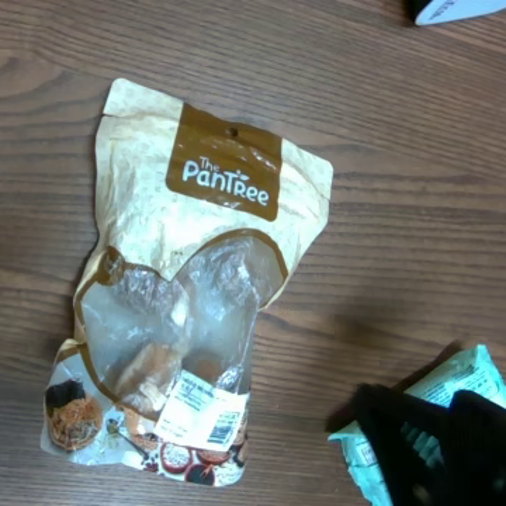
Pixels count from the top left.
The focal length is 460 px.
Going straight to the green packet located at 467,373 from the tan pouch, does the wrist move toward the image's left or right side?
right
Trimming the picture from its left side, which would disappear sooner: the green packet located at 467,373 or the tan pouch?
the tan pouch
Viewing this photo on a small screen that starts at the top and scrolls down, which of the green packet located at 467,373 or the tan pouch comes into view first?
the tan pouch
